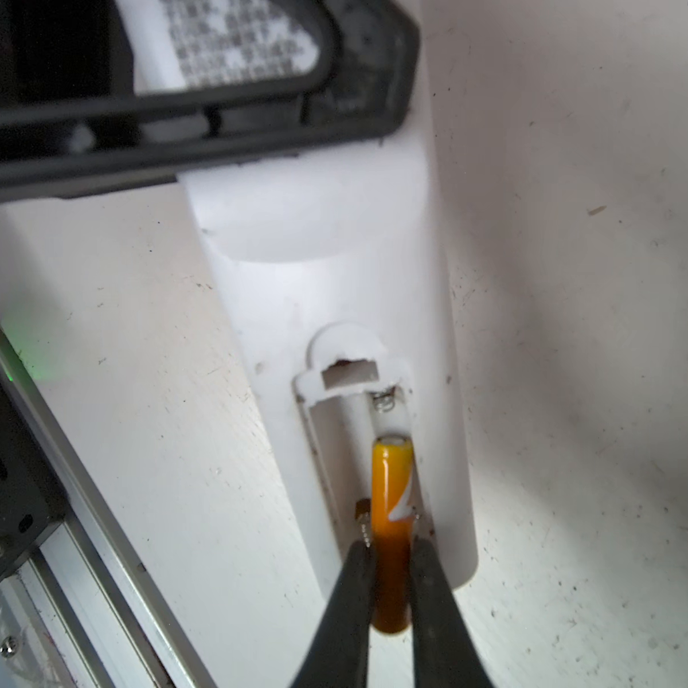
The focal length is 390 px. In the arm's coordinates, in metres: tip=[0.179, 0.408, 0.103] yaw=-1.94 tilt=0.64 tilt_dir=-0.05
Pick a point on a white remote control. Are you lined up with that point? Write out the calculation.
White remote control: at (320, 285)
Going straight down, the gripper lands at: (387, 559)
Error right in the picture ≈ -0.006 m
Error up in the picture ≈ 0.057 m
Picture right, in the arm's axes = (cos(yaw), sin(yaw)) = (cos(-1.94), sin(-1.94)) = (-0.361, -0.933)
Picture up, in the arm's axes = (-sin(yaw), cos(yaw)) = (0.933, -0.361)
Move = error right · picture right + error up · picture up = -0.006 · (-0.361, -0.933) + 0.057 · (0.933, -0.361) = (0.055, -0.015) m
New position = tip + move = (0.179, 0.408) + (0.055, -0.015) = (0.234, 0.393) m
Distance to move = √(0.055² + (-0.015)²) = 0.057 m
Lined up (within 0.02 m)? 0.057 ≥ 0.02, so no
